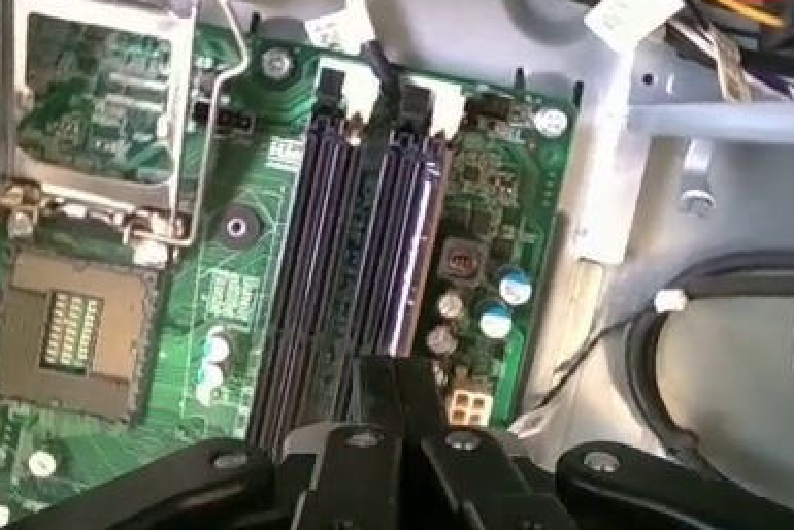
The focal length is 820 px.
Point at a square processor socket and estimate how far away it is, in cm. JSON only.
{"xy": [73, 337], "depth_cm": 21.4}
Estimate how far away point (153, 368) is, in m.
0.214
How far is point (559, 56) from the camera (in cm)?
21.8
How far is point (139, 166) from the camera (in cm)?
21.0
